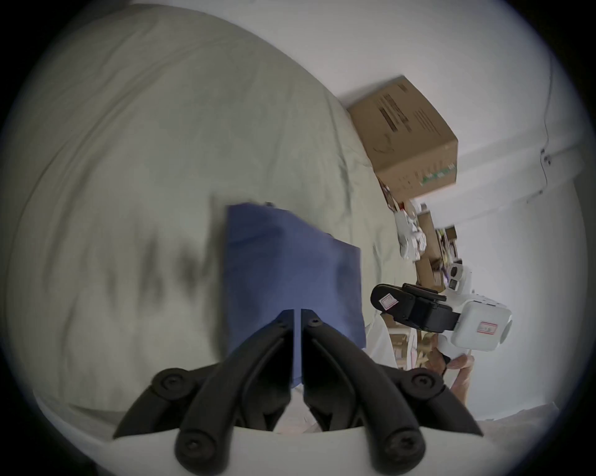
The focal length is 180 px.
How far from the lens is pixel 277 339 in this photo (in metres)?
0.075

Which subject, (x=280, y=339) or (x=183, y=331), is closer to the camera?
(x=280, y=339)

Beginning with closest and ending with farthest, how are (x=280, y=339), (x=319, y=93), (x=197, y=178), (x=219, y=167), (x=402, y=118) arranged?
(x=280, y=339) < (x=197, y=178) < (x=219, y=167) < (x=319, y=93) < (x=402, y=118)

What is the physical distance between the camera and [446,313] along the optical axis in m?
0.156

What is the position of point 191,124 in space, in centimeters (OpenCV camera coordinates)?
(-13.6, -14.6, 16.7)

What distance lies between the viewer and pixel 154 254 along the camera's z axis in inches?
4.63

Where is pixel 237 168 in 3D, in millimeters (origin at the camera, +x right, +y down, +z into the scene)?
(-78, -92, 209)

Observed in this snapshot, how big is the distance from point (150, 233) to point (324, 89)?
3.483 ft

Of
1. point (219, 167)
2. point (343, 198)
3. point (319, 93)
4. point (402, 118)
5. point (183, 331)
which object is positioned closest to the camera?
point (183, 331)

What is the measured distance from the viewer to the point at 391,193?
102.7cm

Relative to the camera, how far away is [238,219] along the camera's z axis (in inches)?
6.93

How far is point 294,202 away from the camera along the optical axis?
0.888 feet

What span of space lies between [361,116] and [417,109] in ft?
1.202

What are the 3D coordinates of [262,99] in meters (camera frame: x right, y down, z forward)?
(-0.075, -0.291, 0.291)

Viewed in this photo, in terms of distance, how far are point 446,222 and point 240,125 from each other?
10.072 ft

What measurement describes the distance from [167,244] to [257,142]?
20.3 centimetres

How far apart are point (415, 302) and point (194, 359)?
0.826ft

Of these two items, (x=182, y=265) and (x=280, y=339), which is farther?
(x=182, y=265)

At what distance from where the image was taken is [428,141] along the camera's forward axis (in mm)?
628

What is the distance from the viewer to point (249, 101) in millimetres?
260

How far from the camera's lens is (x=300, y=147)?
33.6 centimetres

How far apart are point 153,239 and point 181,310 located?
0.217ft
